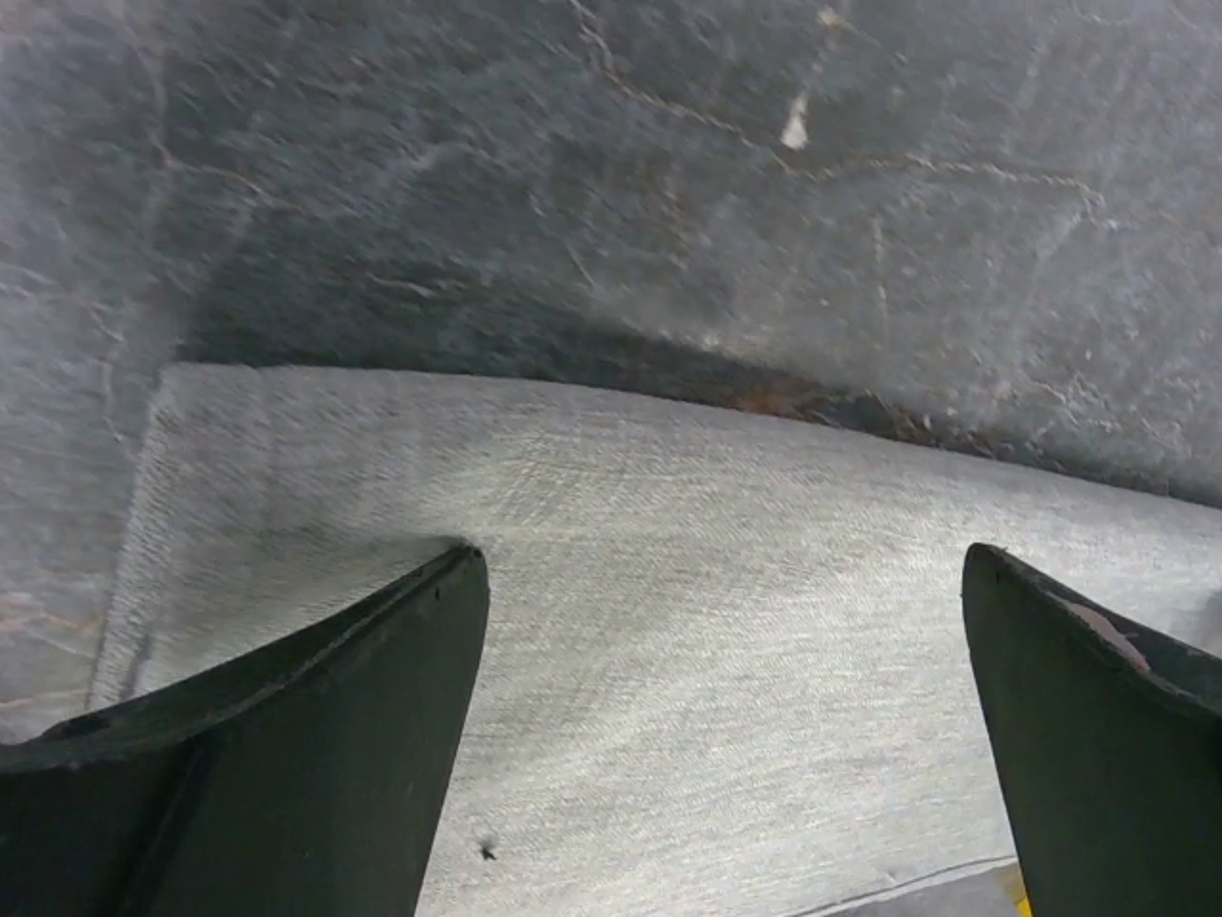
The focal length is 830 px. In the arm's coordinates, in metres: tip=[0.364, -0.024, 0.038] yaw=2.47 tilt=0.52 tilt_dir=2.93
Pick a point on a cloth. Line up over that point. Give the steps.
Cloth: pixel (726, 755)
Spot straight below the gripper: (666, 490)
Gap right in the image ≈ 0.016 m
Gap up in the image ≈ -0.117 m
Image right, in the arm's axes = (cos(yaw), sin(yaw)) = (cos(2.47), sin(2.47)) = (-0.783, 0.622)
Image up, in the arm's axes = (-sin(yaw), cos(yaw)) = (-0.622, -0.783)
Move = gap right · image right + gap up · image up = 0.016 · (-0.783, 0.622) + (-0.117) · (-0.622, -0.783) = (0.060, 0.102) m
Target = tip + move = (0.364, -0.024) + (0.060, 0.102) = (0.424, 0.078) m
Distance to move = √(0.060² + 0.102²) = 0.118 m
Lined up already (within 0.02 m)? 0.118 ≥ 0.02, so no
